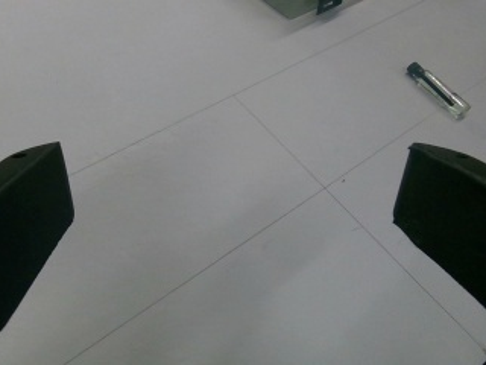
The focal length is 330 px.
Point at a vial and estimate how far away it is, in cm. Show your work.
Position in the image: (438, 90)
Opposite edges: (412, 64), (464, 114)
Size in the image = sqrt((464 - 412)^2 + (114 - 64)^2) = 72 px
Actual size: about 5.1 cm
Depth = focal length * actual size / size in the image = 330 * 5.1 / 72 = 23.4 cm
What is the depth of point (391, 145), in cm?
21.5
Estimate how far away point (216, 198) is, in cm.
19.3
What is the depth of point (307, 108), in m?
0.231
